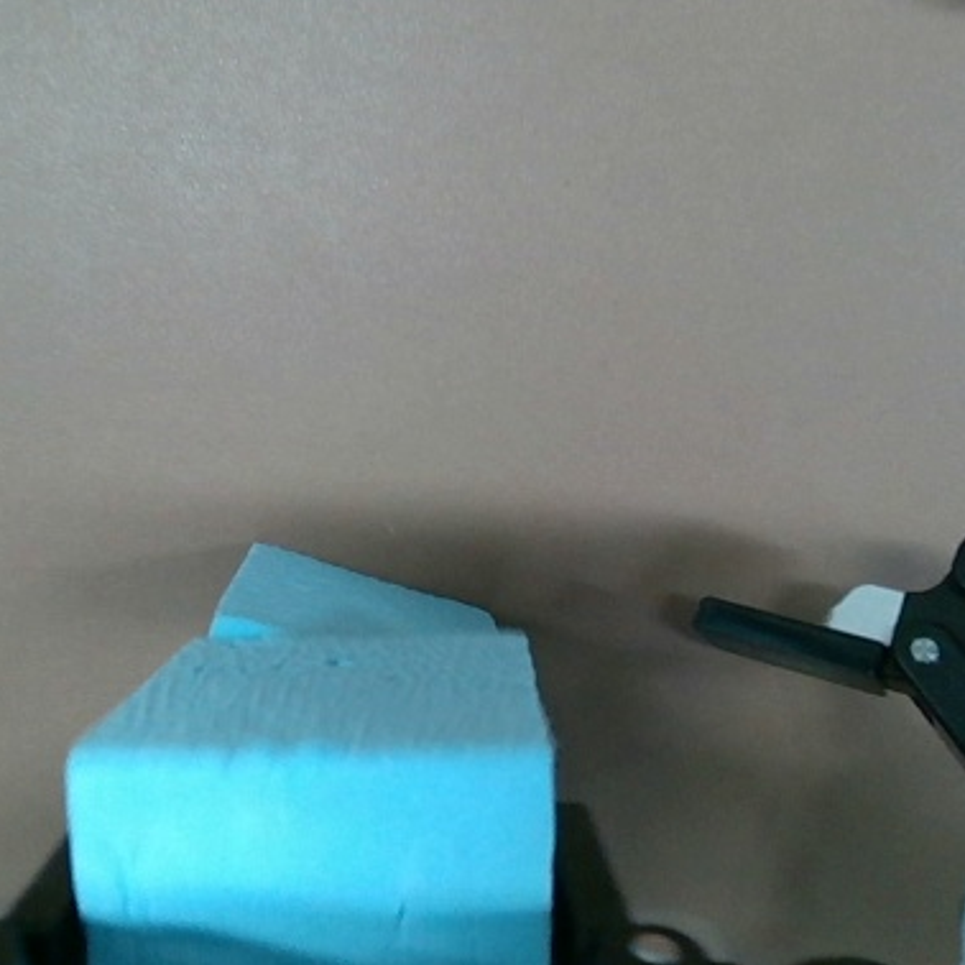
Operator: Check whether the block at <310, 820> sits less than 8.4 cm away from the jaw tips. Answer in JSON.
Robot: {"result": true}
